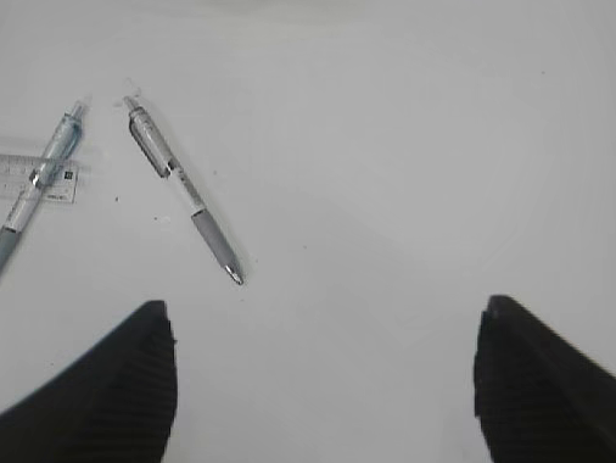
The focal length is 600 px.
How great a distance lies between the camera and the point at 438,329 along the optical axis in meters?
0.399

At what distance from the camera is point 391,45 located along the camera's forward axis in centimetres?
41.3

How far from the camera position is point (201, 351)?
0.403 metres

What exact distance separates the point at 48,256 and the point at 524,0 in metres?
0.372

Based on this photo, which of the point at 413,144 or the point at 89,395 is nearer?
the point at 89,395

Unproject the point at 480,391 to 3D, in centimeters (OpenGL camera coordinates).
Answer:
(3.4, -3.1, -11.9)

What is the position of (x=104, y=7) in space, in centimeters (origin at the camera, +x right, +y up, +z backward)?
(-14.4, 15.8, -42.0)

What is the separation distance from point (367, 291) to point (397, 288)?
21 millimetres

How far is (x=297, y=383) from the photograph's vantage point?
15.75 inches

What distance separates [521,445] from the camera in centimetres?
10.0

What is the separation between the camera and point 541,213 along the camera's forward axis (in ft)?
1.319

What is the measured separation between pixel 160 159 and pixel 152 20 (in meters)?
0.102

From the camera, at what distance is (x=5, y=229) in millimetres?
402

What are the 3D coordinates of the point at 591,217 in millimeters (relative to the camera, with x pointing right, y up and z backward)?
(191, 10, -401)

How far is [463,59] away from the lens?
0.410m

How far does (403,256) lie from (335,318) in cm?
6.2

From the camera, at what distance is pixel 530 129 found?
0.406m

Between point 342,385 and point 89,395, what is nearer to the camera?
point 89,395

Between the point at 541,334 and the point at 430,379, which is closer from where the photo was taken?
the point at 541,334

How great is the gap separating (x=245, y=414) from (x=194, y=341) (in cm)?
5.8

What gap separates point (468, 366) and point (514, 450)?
0.307 metres
